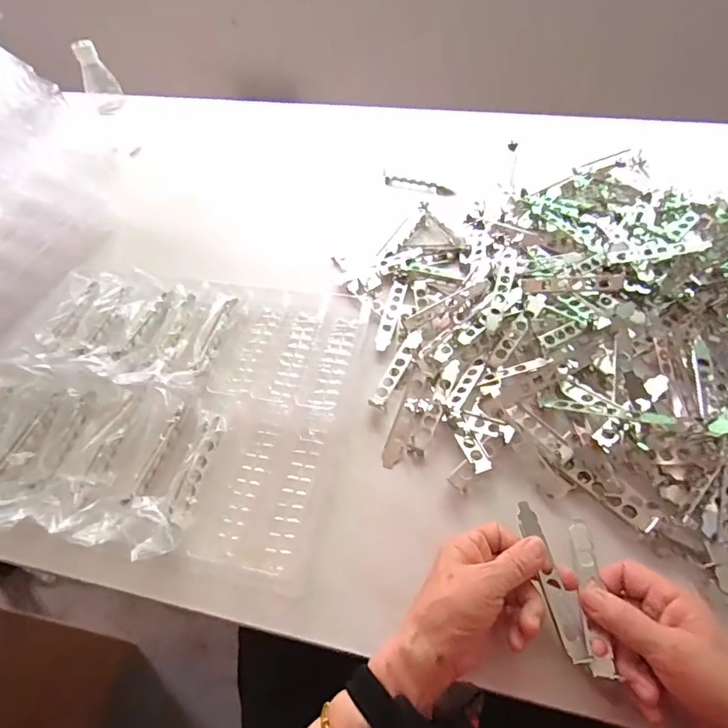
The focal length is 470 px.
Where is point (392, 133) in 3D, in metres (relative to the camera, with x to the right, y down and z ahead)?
(0.055, -0.442, 0.900)

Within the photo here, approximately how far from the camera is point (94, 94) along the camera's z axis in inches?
31.37

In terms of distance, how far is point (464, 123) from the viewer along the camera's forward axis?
0.884 m

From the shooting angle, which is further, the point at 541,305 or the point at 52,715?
the point at 52,715

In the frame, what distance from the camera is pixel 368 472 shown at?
0.480 m

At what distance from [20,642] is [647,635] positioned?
35.12 inches

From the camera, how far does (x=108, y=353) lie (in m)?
0.561

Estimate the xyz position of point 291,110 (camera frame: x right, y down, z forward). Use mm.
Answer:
(-143, -500, 927)

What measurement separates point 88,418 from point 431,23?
1429 millimetres

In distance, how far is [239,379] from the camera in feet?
1.831

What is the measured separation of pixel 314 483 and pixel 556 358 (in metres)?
0.296

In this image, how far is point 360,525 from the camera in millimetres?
449

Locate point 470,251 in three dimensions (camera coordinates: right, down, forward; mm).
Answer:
(144, -153, 637)

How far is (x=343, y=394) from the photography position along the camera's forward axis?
53.0 cm

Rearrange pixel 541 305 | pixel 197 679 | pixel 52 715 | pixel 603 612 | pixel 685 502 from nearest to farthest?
pixel 603 612
pixel 685 502
pixel 541 305
pixel 52 715
pixel 197 679

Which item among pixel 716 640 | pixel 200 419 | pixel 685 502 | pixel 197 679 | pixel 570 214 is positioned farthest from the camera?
pixel 197 679

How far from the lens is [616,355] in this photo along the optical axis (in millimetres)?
506

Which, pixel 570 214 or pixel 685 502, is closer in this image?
pixel 685 502

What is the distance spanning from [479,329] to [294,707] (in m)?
0.451

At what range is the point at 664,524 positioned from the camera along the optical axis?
42.6cm

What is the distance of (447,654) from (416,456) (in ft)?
0.628

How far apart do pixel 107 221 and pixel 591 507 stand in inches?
29.99

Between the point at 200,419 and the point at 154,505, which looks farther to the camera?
the point at 200,419
